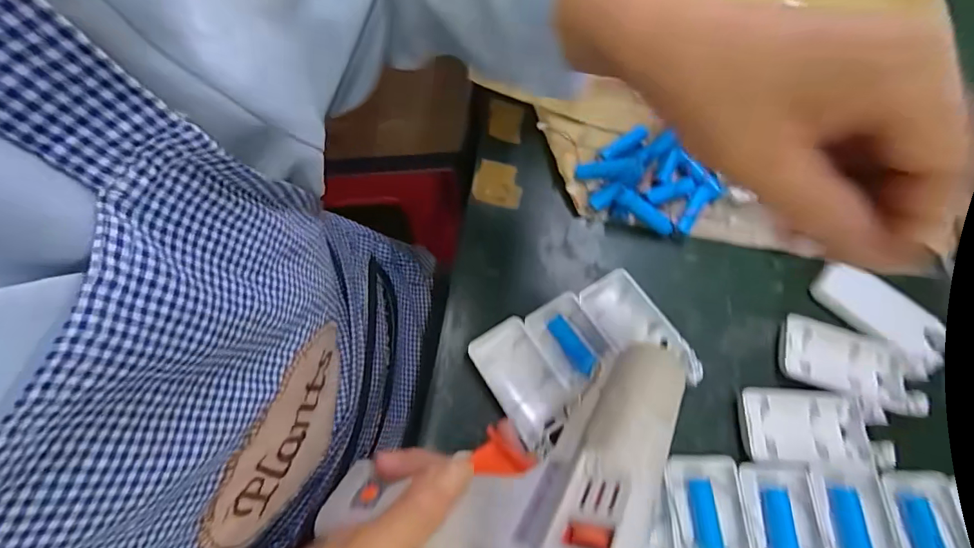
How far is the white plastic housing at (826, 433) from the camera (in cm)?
29.8
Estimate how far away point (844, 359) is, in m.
0.311
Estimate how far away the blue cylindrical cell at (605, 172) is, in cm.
36.8
